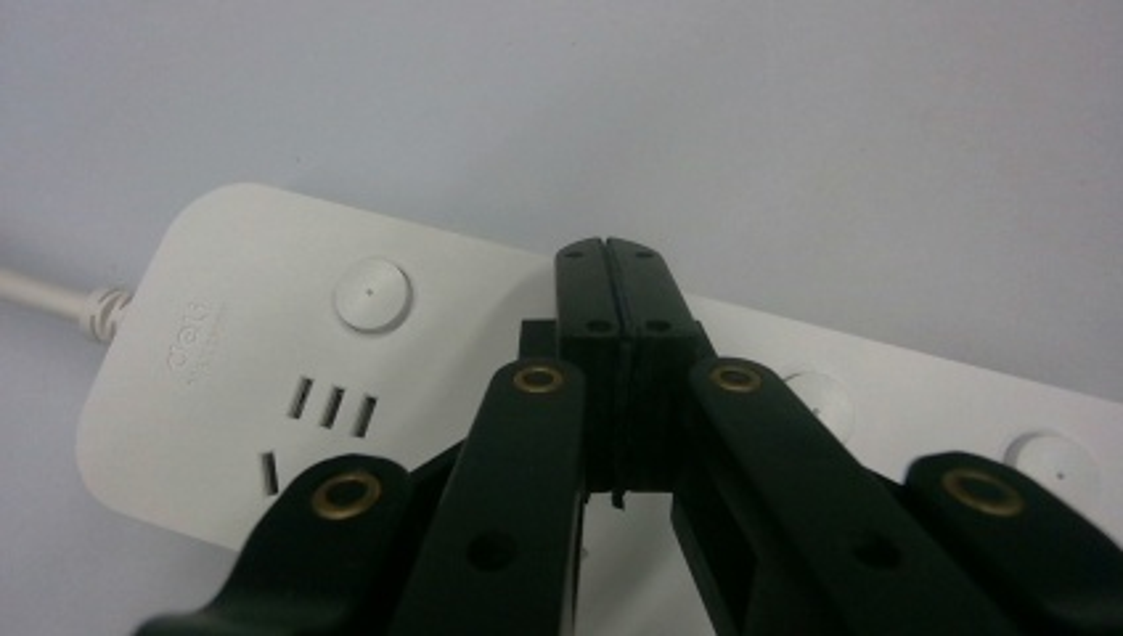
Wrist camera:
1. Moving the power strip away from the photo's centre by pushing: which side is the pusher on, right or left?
Right.
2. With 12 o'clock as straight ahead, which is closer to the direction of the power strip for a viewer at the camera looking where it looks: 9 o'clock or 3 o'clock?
9 o'clock.
